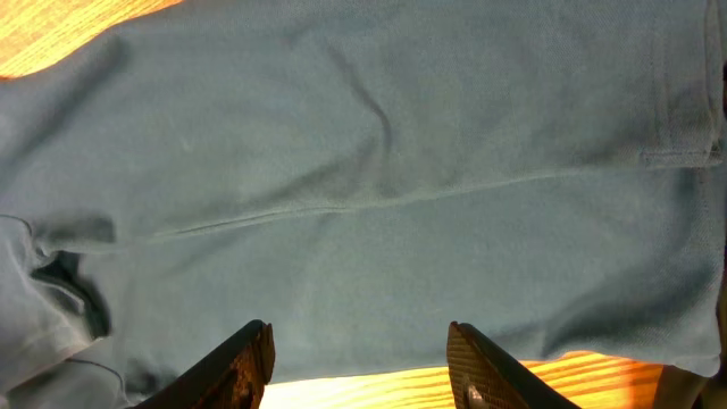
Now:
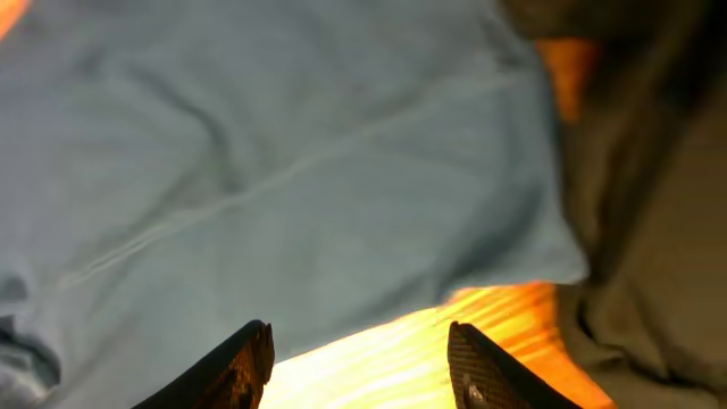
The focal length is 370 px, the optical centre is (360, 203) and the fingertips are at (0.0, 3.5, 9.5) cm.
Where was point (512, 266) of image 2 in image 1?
[648, 342]
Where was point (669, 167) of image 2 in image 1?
out of view
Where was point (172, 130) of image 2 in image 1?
[343, 118]
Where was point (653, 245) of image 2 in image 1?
out of view
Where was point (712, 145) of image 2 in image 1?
out of view
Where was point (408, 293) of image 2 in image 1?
[516, 339]
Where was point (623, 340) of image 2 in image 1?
out of view
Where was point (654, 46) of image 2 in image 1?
out of view
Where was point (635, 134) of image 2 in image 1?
out of view
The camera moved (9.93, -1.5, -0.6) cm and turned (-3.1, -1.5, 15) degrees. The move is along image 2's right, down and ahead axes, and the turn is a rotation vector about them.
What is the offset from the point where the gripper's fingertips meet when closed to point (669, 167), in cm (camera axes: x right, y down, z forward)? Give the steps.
Same point in image 1: out of view, so can't triangulate
Depth ≈ 19.4 cm
Right of the camera ≈ 16.5 cm
Down from the camera ≈ -1.9 cm
From the fingertips = (right, down, depth) − fingertips = (16.5, -1.9, 19.4) − (0.0, 3.5, 9.5) = (16.5, -5.4, 9.9) cm
If I closed now, would that point be between the fingertips? no
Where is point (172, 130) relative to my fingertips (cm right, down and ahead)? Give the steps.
Same point in image 1: (343, 118)
Lens distortion: small
Corrected for the turn = (343, 118) rotated by (3.1, 1.5, -15) degrees = (328, 103)
Shift in x = 328 − 172 = 156 px
Pixels from centre = 328 − 360 = -32 px
Depth = (focal length × move right − pixels from centre × move ahead) / shift = (370 × 9.93 − (-32) × (-0.6)) / 156 = (3674.1 − 19.2) / 156 = 3654.9 / 156 = 23.4 cm
Right of the camera = (x − centre x) × depth / focal length = (172 − 360) × 23.4 / 370 = -11.9 cm
Down from the camera = (y − centre y) × depth / focal length = (130 − 203) × 23.4 / 370 = -4.6 cm
From the fingertips = (right, down, depth) − fingertips = (-11.9, -4.6, 23.4) − (0.0, 3.5, 9.5) = (-11.9, -8.1, 13.9) cm
If I closed now, would that point be between the fingertips? no
